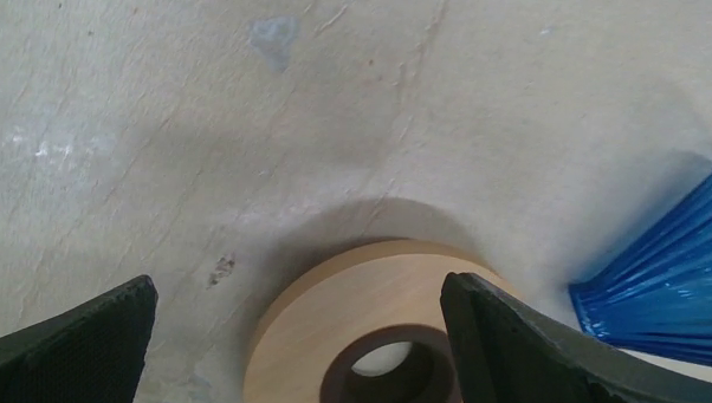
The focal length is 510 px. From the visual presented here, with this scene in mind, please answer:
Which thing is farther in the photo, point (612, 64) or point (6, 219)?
point (612, 64)

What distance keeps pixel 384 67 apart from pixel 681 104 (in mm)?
128

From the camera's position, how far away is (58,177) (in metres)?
0.166

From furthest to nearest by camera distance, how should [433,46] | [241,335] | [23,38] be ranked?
[241,335] → [433,46] → [23,38]

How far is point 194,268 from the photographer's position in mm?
190

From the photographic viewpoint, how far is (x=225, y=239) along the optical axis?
18.8cm

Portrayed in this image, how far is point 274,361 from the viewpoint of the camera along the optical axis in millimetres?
184

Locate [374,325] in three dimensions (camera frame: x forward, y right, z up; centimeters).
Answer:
(18.8, 0.6, -4.6)

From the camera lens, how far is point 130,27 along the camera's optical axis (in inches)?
6.08

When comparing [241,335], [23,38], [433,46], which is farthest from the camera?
[241,335]

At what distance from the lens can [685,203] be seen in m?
0.211

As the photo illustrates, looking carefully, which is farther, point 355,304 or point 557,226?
point 557,226

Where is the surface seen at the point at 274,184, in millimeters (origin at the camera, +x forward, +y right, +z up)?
(185, -30, 6)

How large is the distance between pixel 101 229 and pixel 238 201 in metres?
0.049

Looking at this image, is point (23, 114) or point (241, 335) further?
point (241, 335)

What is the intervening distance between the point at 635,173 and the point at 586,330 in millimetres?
70

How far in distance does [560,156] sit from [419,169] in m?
0.060

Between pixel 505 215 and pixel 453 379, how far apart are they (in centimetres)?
7.0

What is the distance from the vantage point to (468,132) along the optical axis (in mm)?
195

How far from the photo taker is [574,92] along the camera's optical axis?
0.651ft

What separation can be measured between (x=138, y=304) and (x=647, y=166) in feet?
0.675

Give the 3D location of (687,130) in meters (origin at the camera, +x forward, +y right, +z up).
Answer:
(0.217, 0.139, 0.030)

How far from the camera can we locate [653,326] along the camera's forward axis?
8.44 inches
